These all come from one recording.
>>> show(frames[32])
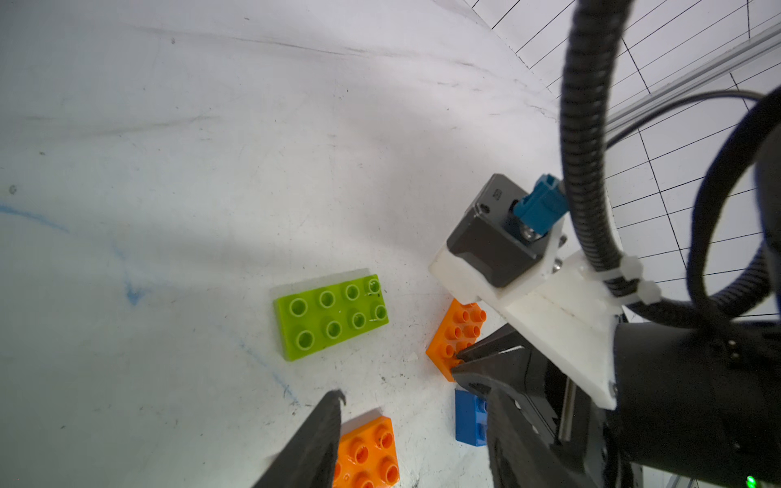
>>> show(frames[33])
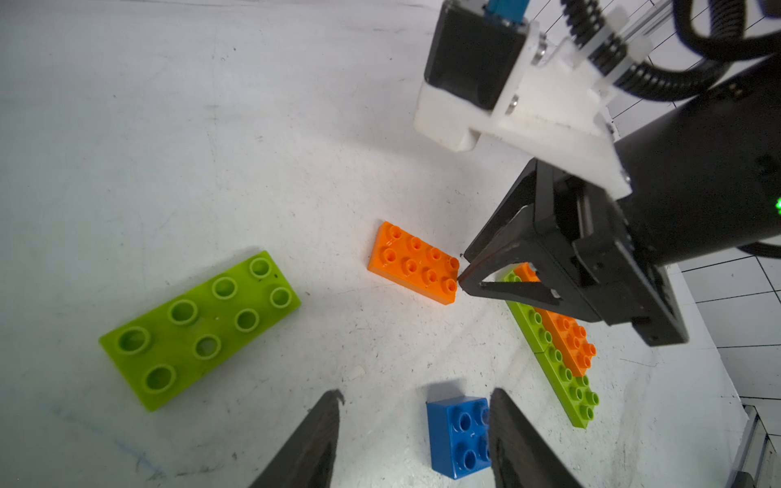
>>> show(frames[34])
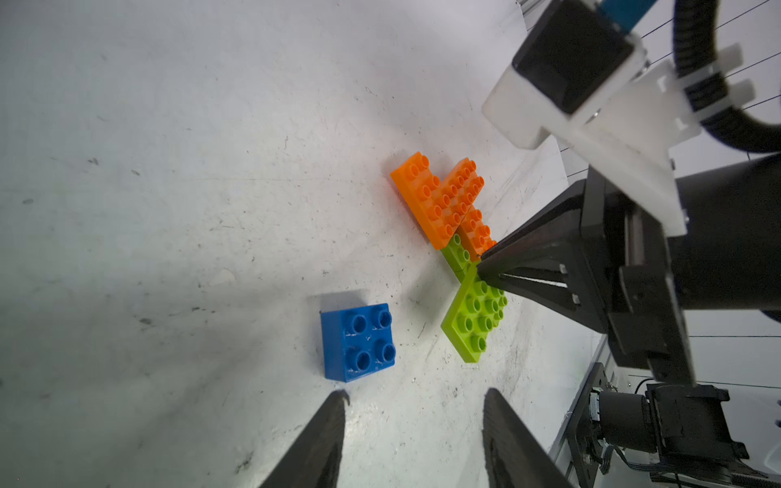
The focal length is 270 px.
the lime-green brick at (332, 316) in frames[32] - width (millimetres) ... 31
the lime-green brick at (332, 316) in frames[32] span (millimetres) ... 63
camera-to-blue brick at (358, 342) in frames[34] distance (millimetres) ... 135
